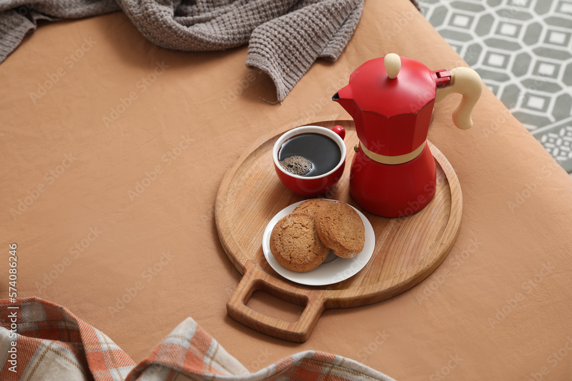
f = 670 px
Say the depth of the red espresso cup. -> It's about 0.797 m away.
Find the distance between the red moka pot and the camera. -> Approximately 0.720 m.
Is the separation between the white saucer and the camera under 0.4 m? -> No.
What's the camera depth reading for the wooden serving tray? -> It's 0.759 m away.
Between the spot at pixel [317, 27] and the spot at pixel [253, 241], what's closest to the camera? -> The spot at pixel [253, 241], it seems.
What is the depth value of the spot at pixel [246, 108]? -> Its depth is about 0.979 m.
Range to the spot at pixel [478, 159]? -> Maybe 0.888 m.
